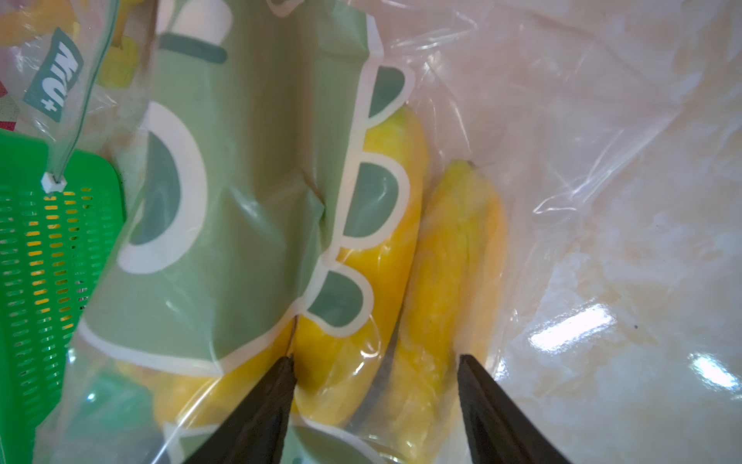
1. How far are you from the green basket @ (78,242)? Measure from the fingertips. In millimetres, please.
296 millimetres in a straight line.
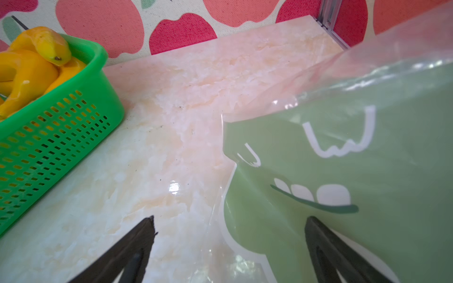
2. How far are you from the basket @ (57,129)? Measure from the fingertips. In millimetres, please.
232 millimetres in a straight line.
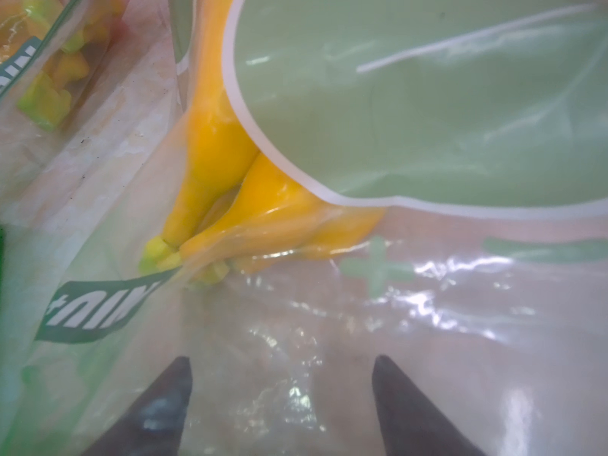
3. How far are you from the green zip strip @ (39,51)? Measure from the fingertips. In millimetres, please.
250 millimetres in a straight line.
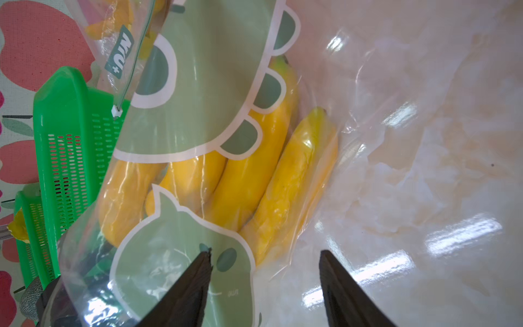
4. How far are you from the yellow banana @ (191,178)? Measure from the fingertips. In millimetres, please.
64 millimetres in a straight line.
